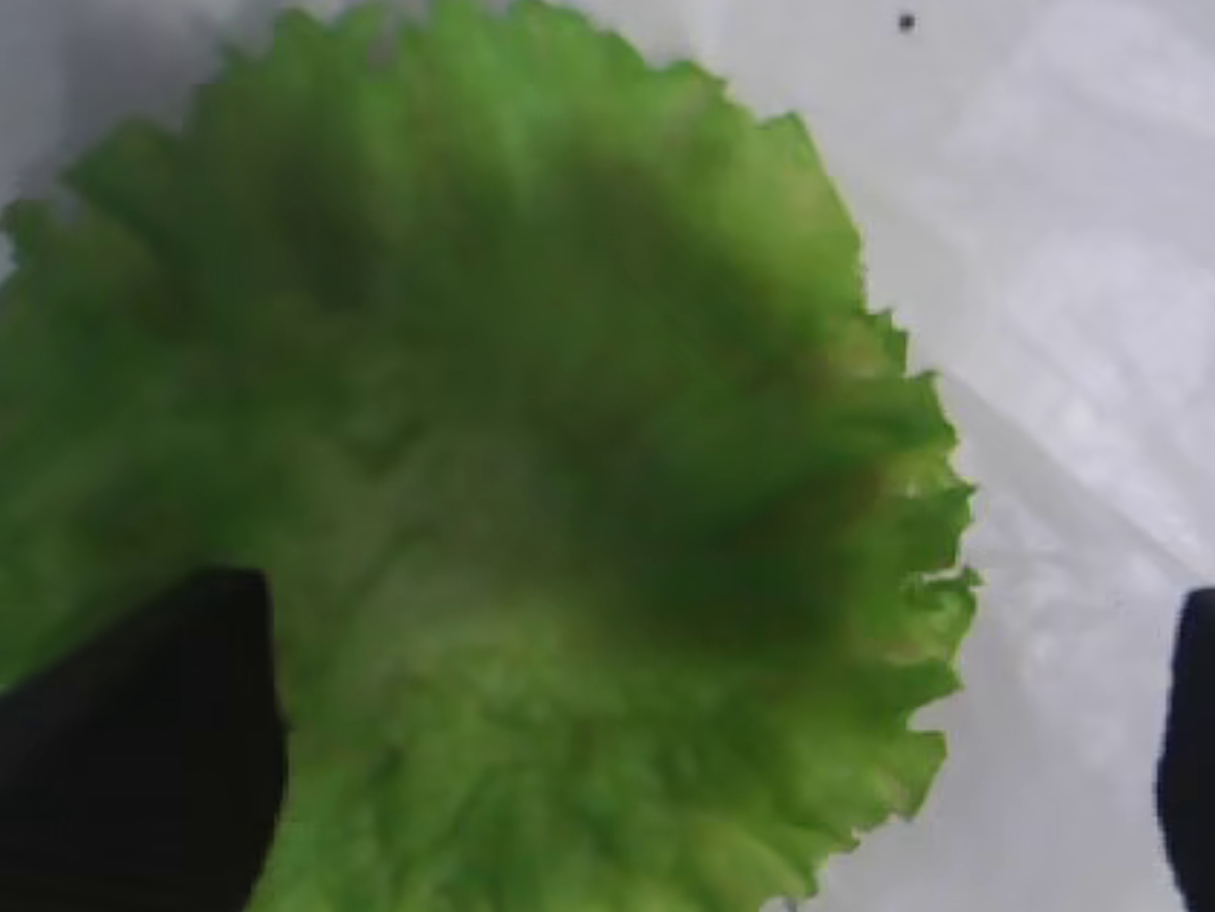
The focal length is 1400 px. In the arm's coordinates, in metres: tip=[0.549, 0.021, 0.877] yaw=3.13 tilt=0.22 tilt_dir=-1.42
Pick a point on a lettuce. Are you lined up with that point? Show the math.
Lettuce: pixel (468, 333)
Going straight down, the gripper lands at: (749, 533)
Error right in the picture ~ -0.031 m
Error up in the picture ~ 0.023 m
Picture right, in the arm's axes = (cos(yaw), sin(yaw)) = (cos(3.13), sin(3.13)) = (-1.000, 0.012)
Picture up, in the arm's axes = (-sin(yaw), cos(yaw)) = (-0.012, -1.000)
Move = error right * picture right + error up * picture up = -0.031 * (-1.000, 0.012) + 0.023 * (-0.012, -1.000) = (0.031, -0.023) m
Target = tip + move = (0.549, 0.021) + (0.031, -0.023) = (0.580, -0.002) m
Distance to move = sqrt(0.031**2 + (-0.023)**2) = 0.039 m
Lined up (within 0.02 m)? 0.039 >= 0.02, so no
